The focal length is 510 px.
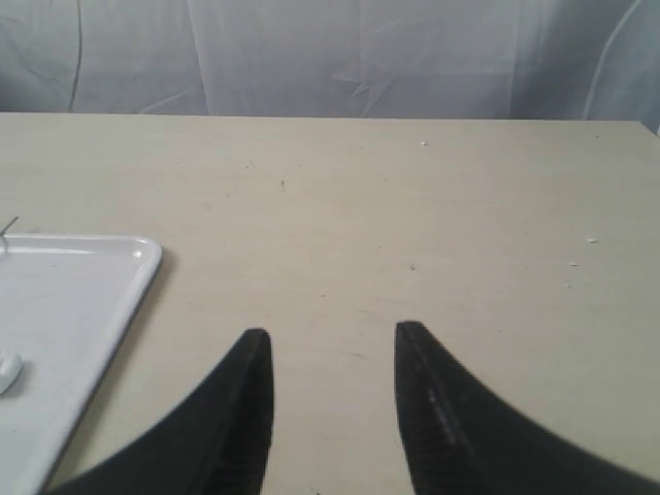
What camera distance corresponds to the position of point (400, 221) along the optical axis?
47.0 cm

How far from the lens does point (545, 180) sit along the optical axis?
1.748 ft

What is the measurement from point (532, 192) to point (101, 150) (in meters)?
0.48

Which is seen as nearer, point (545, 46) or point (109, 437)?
point (109, 437)

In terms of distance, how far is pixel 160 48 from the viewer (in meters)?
0.76

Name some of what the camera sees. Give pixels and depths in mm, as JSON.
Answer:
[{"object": "tray", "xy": [98, 299], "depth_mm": 383}]

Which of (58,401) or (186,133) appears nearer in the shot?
(58,401)

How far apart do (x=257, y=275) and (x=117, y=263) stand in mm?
116

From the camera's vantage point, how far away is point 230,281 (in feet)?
1.32

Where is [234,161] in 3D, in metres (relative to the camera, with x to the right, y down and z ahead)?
(-0.106, -0.073, 0.574)

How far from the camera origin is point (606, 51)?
71.6cm

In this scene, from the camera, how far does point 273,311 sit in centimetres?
37.3

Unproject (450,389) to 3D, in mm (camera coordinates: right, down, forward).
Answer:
(20, 27, 86)

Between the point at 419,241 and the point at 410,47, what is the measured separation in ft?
1.30

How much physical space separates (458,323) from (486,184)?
0.21m

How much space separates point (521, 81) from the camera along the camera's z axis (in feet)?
2.46

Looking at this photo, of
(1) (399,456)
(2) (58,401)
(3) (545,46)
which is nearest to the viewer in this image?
(1) (399,456)

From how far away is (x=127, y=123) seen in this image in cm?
66.3
